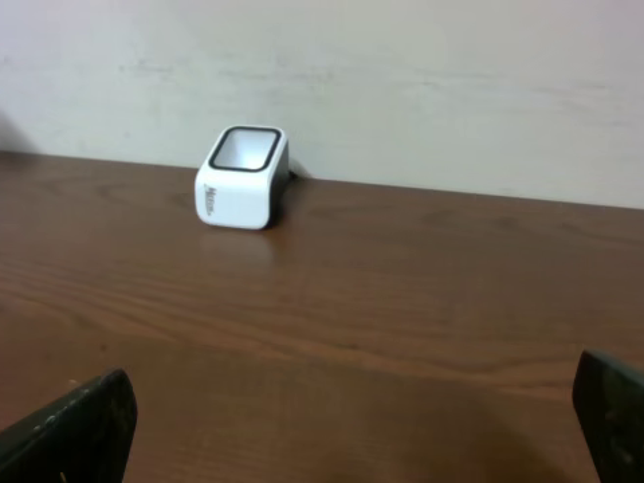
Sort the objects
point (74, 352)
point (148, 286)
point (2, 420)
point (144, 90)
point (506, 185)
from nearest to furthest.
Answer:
1. point (2, 420)
2. point (74, 352)
3. point (148, 286)
4. point (506, 185)
5. point (144, 90)

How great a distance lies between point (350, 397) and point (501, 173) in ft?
1.313

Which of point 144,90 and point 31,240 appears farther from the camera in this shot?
point 144,90

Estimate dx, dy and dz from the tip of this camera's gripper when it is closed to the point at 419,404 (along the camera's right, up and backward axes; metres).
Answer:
(0.062, -0.077, -0.200)

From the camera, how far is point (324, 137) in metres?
0.596

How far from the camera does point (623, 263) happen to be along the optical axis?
0.444 m

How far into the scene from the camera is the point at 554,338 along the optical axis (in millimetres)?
349

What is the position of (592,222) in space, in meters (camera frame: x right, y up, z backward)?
(0.338, 0.024, -0.525)

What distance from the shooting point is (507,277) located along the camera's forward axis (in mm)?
424

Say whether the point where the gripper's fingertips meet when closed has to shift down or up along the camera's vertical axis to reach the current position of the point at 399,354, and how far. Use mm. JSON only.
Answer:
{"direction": "down", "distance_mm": 54}

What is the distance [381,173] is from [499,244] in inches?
7.80

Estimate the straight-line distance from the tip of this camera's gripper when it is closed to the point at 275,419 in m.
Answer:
0.213

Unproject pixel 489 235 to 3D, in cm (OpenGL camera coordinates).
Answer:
(19.4, 0.7, -49.6)

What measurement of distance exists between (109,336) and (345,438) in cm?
20.8

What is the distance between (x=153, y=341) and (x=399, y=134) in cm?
39.1

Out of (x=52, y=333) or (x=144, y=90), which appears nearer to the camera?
(x=52, y=333)

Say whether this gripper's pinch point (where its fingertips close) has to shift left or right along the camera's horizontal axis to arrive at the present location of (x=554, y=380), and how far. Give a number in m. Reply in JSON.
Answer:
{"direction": "right", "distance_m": 0.167}

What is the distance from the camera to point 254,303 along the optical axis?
391 millimetres

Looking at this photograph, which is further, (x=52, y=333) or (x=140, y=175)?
(x=140, y=175)

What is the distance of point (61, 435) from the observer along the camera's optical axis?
69 millimetres

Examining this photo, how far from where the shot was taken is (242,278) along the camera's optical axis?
426 mm

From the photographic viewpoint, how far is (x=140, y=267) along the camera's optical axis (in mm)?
440

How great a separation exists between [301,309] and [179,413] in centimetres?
13.2

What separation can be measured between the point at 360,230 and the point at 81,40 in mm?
470

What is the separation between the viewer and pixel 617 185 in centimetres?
54.6

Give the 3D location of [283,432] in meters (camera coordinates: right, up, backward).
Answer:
(-0.024, -0.122, -0.279)

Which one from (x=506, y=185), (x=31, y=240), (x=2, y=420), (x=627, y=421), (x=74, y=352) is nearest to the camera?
(x=627, y=421)
